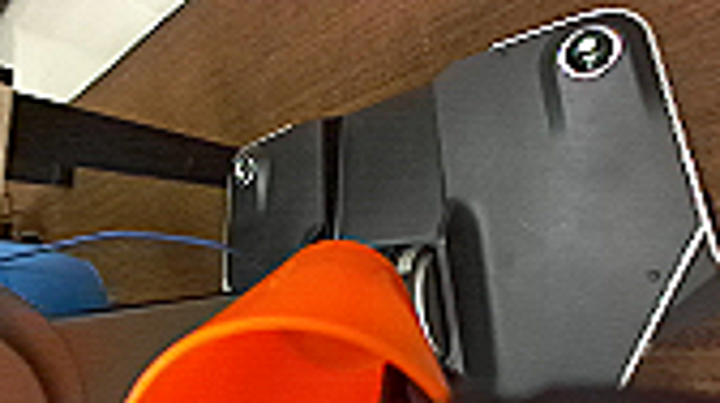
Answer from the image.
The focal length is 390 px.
Question: Depth of the surface at 490,340 from the viewer?
A: 0.408 metres
B: 0.272 metres
Answer: A: 0.408 metres

Question: Along the viewing direction, how far away is the surface at 615,362?
A: 0.887 metres
B: 0.222 metres
C: 0.559 metres
D: 0.353 metres
Answer: D: 0.353 metres

Question: From where this photo was taken, how far away is the surface at 100,357?
A: 0.361 metres
B: 0.694 metres
C: 0.188 metres
Answer: C: 0.188 metres

Question: Find the difference in distance from the camera, the surface at 332,177 versus the surface at 263,357.
A: 0.073 metres
B: 0.486 metres
C: 0.258 metres
D: 0.137 metres
Answer: B: 0.486 metres

Question: Distance from camera: which is greater, the surface at 700,280 or the surface at 490,353?
A: the surface at 490,353
B: the surface at 700,280
Answer: A: the surface at 490,353

